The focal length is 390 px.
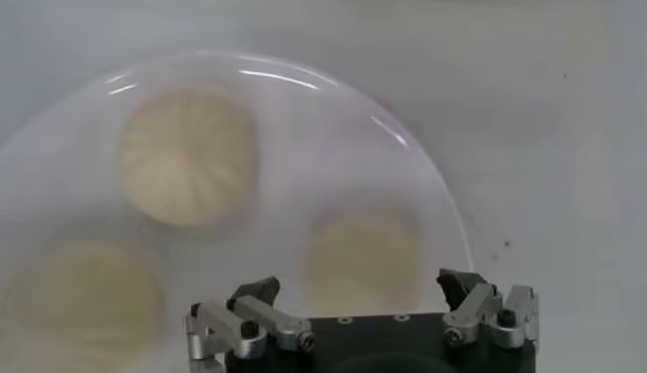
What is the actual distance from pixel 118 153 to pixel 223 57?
0.301ft

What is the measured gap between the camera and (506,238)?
0.296 meters

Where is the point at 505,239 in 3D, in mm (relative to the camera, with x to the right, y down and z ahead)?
(141, 41, 296)

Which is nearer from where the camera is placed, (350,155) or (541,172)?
(350,155)

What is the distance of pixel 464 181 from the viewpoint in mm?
296

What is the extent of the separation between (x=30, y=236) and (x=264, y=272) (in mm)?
138

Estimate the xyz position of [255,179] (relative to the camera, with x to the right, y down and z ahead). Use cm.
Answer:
(-4.5, -0.4, 26.2)

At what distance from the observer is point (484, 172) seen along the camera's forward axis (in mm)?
299

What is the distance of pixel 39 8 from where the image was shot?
263 mm

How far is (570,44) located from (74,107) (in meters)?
0.381

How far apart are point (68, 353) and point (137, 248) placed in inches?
2.72

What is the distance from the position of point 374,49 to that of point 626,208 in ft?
0.820

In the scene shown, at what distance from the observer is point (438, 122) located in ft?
0.977

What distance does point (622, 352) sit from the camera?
0.302 m

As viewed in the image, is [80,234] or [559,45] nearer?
[80,234]

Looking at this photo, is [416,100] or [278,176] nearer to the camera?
[278,176]

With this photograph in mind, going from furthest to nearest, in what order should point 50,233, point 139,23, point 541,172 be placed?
point 541,172 → point 139,23 → point 50,233

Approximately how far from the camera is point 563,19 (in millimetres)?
327

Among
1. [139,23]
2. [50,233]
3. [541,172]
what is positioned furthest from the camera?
[541,172]

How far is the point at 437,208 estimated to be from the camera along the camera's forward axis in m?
0.271

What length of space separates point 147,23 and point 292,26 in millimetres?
99

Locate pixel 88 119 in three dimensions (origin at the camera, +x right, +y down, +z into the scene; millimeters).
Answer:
(-142, -41, 241)

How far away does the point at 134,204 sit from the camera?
0.815 feet
